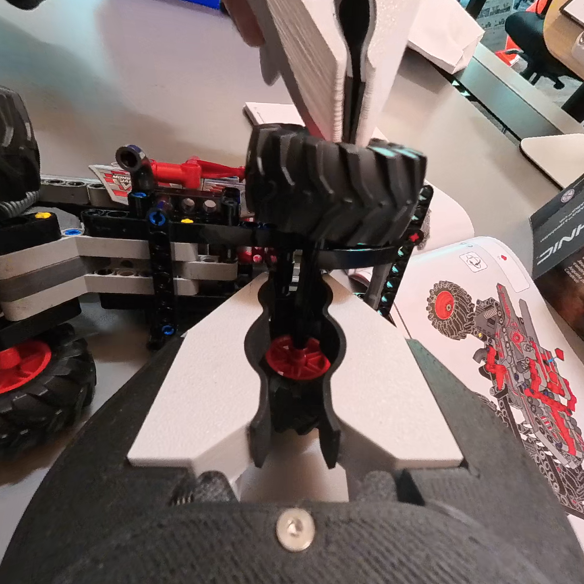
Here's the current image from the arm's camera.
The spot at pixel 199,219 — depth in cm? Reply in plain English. Looks like 12.7 centimetres.
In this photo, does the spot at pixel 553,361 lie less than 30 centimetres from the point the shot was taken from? Yes
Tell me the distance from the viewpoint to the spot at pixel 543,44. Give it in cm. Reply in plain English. It's about 165.9 centimetres away.
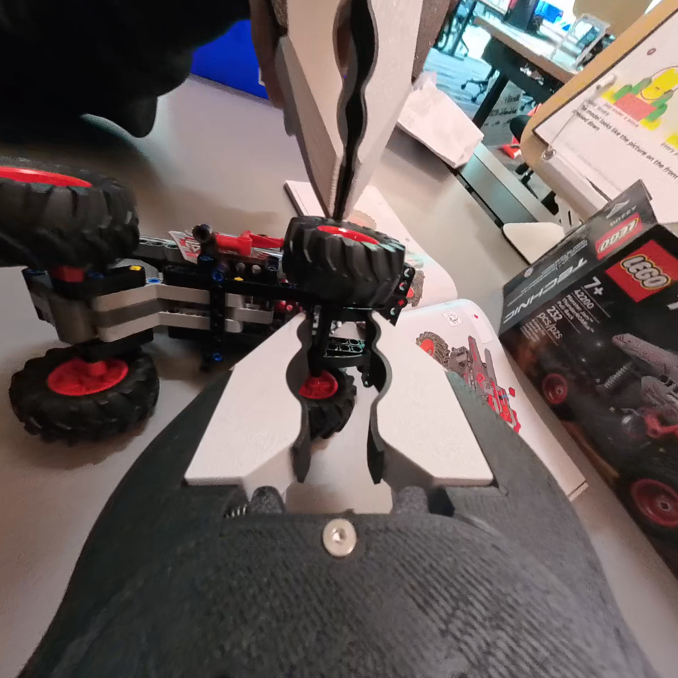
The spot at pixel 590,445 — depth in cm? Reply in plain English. Looks like 24.1 centimetres.
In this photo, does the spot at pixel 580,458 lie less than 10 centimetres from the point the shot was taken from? No
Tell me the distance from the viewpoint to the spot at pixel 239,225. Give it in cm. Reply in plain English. It's about 27.1 centimetres away.
